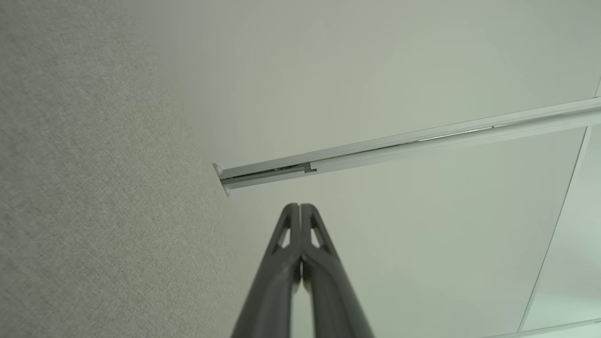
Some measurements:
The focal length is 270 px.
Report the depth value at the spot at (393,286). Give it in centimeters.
100.4 centimeters

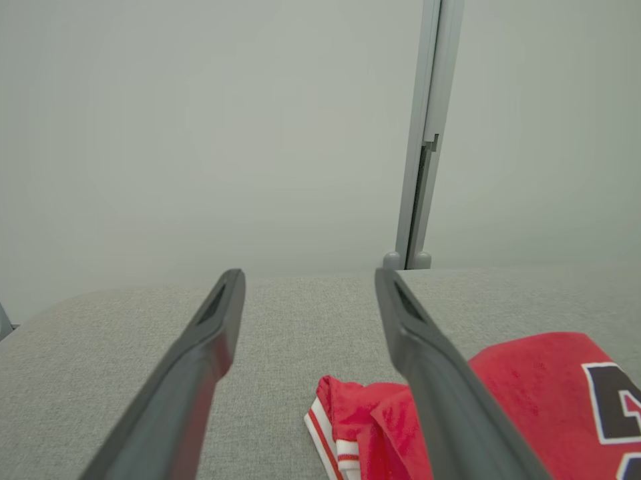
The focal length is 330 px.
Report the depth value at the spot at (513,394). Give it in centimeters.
18.2 centimeters

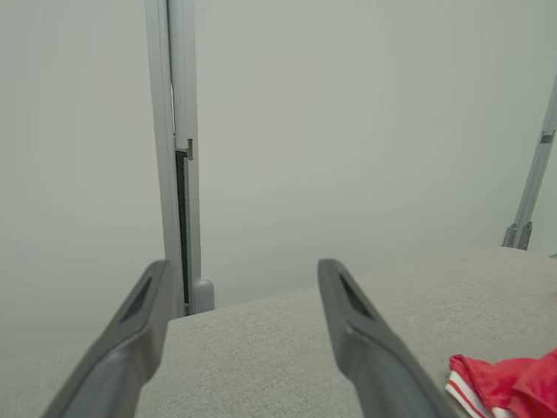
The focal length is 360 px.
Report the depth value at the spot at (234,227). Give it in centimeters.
69.5 centimeters

